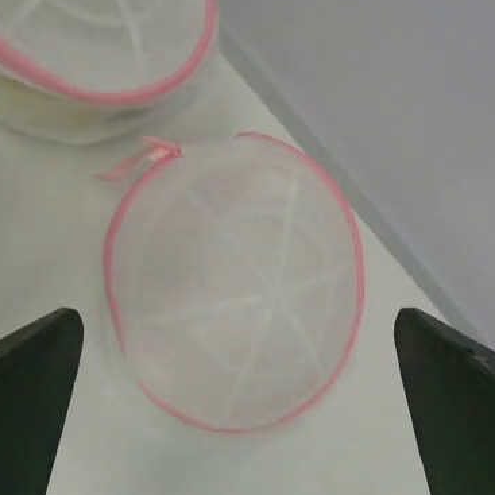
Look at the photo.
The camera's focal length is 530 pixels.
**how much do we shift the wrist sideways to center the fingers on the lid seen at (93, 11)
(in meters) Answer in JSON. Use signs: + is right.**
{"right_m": -0.074}

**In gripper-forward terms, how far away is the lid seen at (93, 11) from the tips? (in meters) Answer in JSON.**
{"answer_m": 0.178}

